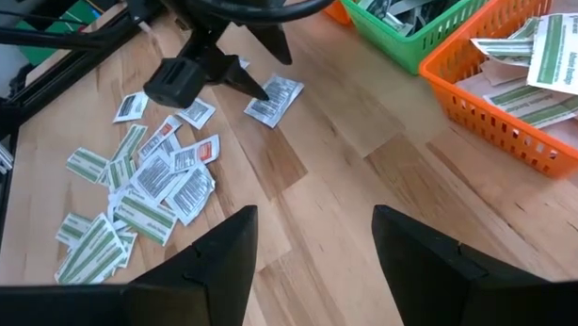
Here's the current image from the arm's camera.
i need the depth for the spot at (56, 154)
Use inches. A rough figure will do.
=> 18 inches or so.
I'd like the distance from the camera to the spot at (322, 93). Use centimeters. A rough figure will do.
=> Somewhere near 30 centimeters.
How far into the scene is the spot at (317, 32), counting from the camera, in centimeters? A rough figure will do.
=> 35 centimeters, roughly.
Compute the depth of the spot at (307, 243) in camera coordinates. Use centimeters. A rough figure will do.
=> Depth: 24 centimeters.
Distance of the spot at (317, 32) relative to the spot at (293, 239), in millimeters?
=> Roughly 237 millimeters in a straight line.
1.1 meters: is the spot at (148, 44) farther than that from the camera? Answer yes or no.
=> No
